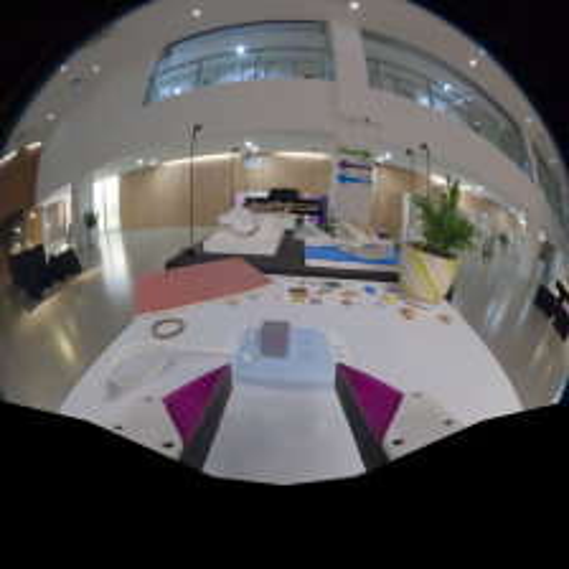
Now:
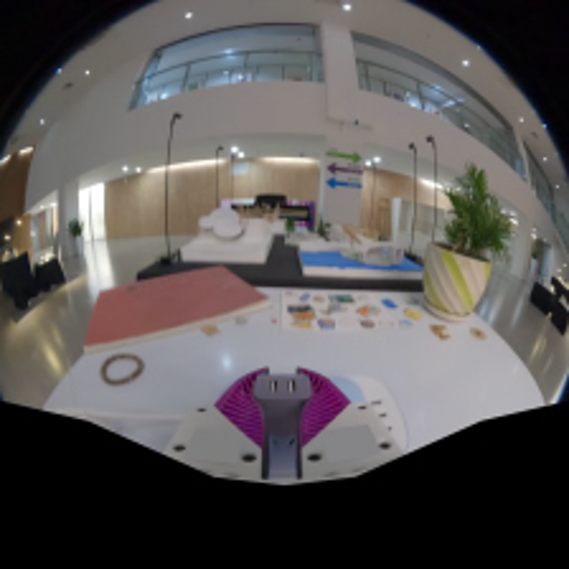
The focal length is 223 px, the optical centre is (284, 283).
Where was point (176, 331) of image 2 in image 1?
[207, 303]
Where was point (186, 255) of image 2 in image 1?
[208, 247]
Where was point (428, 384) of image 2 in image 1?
[383, 346]
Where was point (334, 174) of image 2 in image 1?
[344, 170]
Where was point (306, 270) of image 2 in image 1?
[308, 262]
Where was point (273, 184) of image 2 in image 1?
[286, 177]
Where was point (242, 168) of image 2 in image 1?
[256, 162]
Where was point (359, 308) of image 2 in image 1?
[343, 292]
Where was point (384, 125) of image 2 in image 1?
[394, 123]
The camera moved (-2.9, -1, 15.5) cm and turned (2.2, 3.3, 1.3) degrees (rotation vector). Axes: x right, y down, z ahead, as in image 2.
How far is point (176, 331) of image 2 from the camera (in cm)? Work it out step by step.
In image 1: (207, 303)
Lens distortion: too large to triangulate
Depth by eye ≈ 33.5 cm
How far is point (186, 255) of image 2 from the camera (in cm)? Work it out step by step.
In image 1: (208, 247)
Lens distortion: too large to triangulate
Depth by eye ≈ 81.7 cm
